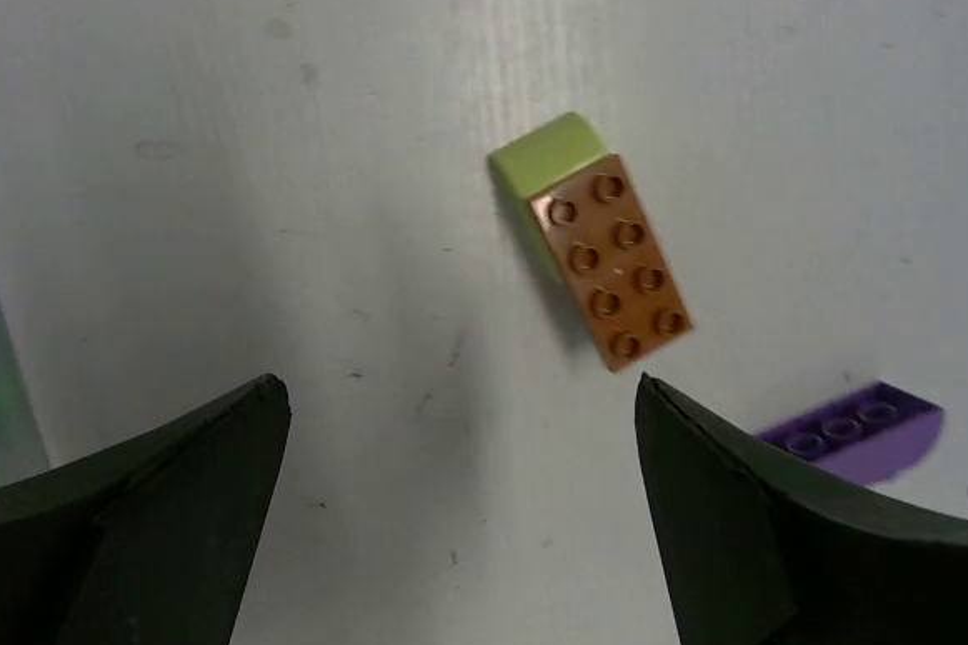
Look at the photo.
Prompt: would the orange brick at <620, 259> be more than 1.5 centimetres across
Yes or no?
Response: Yes.

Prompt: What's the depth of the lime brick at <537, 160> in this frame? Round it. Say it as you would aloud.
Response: Twenty-one centimetres.

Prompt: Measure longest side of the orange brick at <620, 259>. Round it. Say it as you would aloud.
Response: Six centimetres.

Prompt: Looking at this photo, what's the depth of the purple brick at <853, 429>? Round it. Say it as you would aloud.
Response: Twenty-five centimetres.

